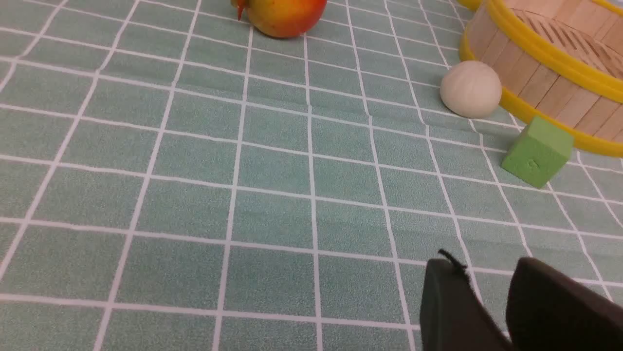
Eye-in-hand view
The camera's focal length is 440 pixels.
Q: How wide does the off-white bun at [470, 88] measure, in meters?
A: Something like 0.050 m.
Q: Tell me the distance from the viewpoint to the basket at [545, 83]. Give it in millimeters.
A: It's about 373 mm away.
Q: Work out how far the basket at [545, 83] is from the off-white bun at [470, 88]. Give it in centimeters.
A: Somewhere around 6.9 cm.
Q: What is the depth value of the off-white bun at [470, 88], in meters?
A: Maybe 0.360 m.
